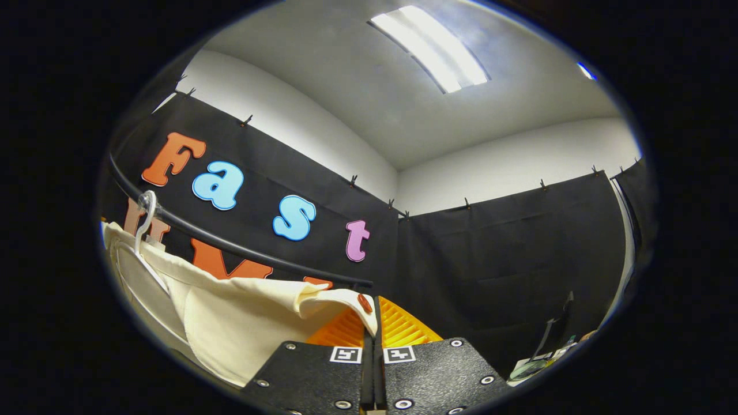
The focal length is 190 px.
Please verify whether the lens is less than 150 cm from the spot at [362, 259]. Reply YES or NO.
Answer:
YES
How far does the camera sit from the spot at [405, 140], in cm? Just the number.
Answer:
251.8
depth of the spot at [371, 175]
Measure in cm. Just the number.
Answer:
259.1
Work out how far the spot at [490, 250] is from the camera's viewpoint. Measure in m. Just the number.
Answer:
0.983
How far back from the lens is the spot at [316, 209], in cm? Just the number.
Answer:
97.8
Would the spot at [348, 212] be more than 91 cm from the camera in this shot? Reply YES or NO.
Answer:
YES
